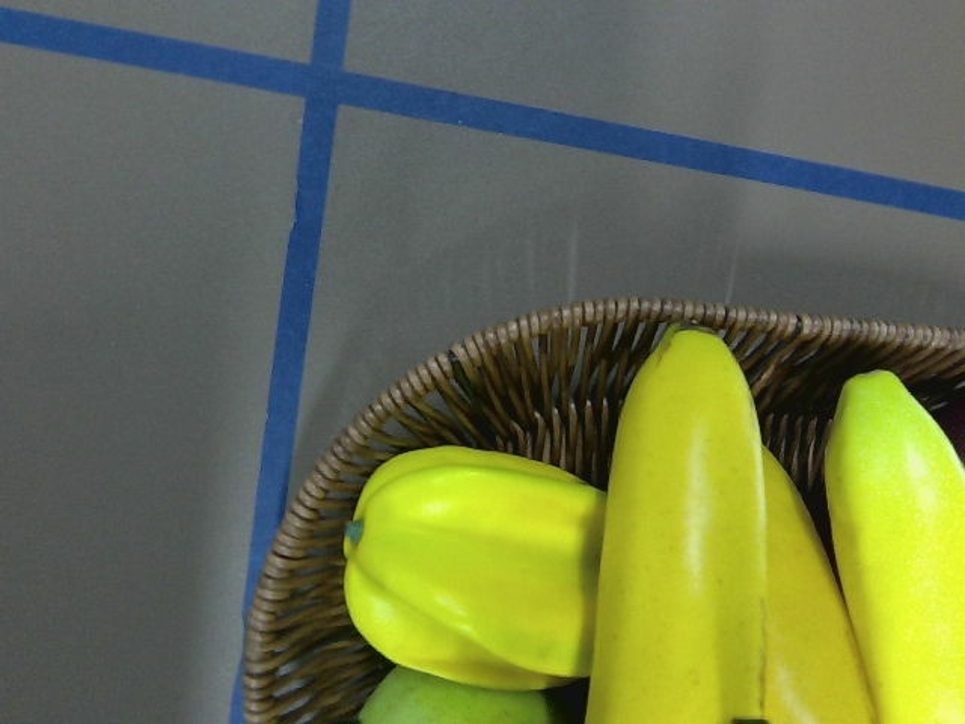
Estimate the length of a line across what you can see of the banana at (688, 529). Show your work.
True size ≈ 3.4 cm
Opposite edges: (605, 523), (764, 535)
Size in pixels = √((764 - 605)² + (535 - 523)²) = 159 px
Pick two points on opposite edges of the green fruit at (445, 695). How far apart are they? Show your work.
True size ≈ 4.8 cm
Opposite edges: (371, 695), (546, 695)
Size in pixels = 546 - 371 = 175 px
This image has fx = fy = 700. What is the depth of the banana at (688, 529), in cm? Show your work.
Distance = focal length × true size / size in pixels = 700 × 3.4 / 159 = 15.0 cm
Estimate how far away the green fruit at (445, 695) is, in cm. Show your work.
Distance = focal length × true size / size in pixels = 700 × 4.8 / 175 = 19.2 cm
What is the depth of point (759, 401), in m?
0.225
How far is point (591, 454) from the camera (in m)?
0.221
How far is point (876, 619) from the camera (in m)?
0.164
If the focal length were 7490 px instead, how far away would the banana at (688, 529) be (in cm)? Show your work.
Distance = focal length × true size / size in pixels = 7490 × 3.4 / 159 = 160.2 cm
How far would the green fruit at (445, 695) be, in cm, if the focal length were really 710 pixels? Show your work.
Distance = focal length × true size / size in pixels = 710 × 4.8 / 175 = 19.5 cm
